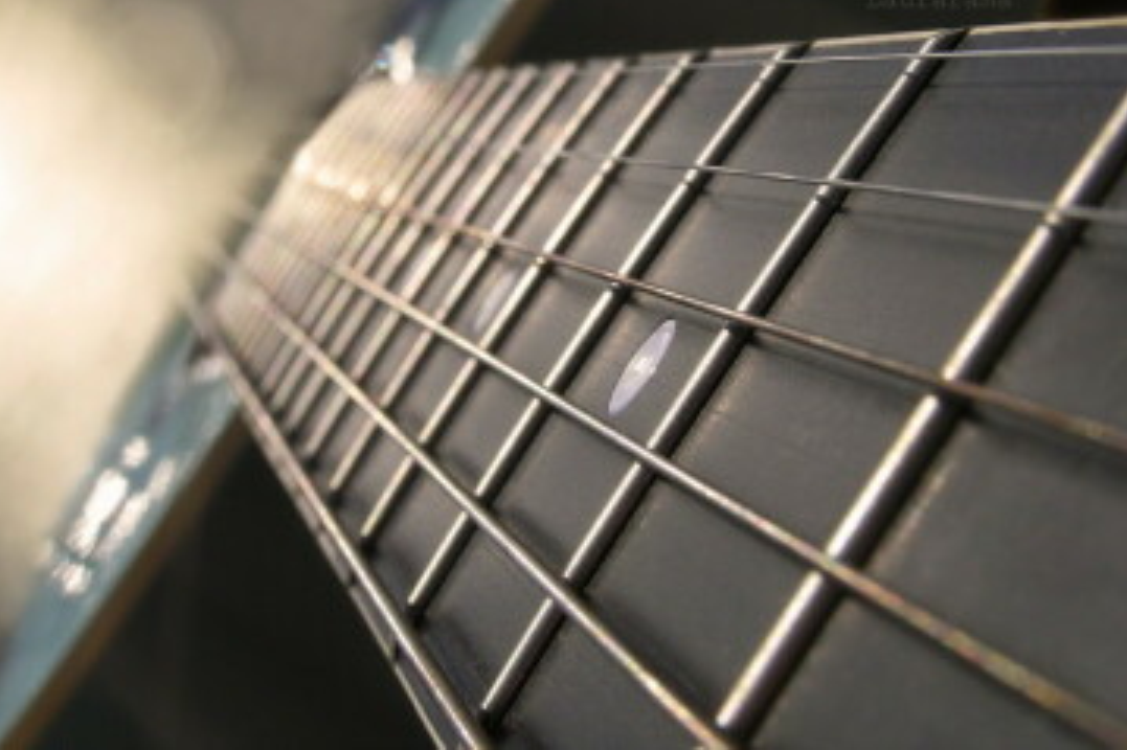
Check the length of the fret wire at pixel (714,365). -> 4.7cm
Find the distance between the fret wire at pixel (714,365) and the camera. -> 12.3cm
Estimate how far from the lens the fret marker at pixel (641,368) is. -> 13.1cm
